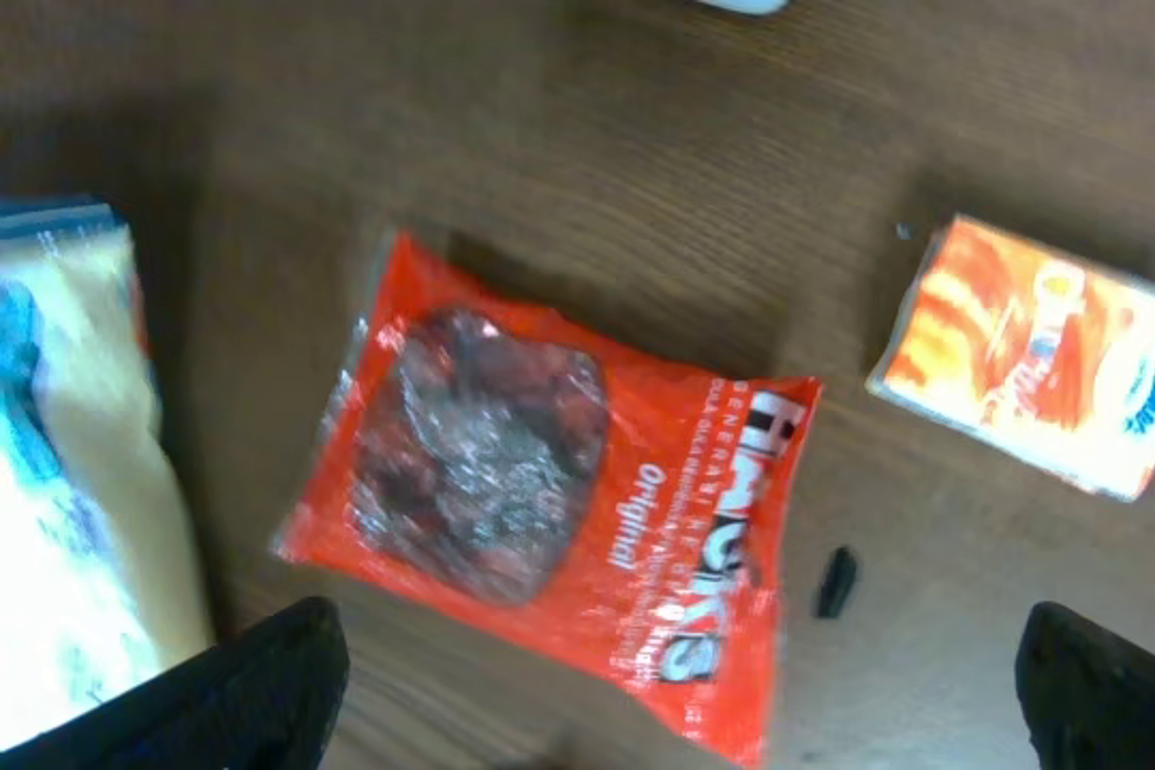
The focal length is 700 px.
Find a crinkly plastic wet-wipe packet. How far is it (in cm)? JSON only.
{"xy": [1049, 351], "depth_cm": 18.1}
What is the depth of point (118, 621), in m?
0.21
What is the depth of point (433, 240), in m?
0.24
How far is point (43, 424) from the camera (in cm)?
20.4
